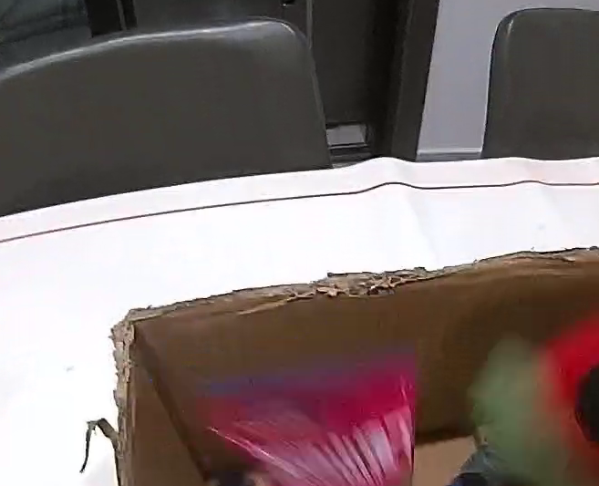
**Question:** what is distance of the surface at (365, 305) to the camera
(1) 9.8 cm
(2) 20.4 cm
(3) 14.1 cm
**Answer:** (2) 20.4 cm

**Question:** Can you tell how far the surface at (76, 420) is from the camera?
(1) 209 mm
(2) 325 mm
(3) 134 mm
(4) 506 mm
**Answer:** (2) 325 mm

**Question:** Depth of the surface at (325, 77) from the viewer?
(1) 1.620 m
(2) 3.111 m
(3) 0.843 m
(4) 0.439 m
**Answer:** (1) 1.620 m

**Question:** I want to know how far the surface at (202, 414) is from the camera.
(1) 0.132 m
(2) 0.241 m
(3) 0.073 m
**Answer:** (2) 0.241 m

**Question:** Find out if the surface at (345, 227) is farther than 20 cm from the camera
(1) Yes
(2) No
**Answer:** (1) Yes

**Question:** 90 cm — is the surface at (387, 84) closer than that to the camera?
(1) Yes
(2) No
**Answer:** (2) No

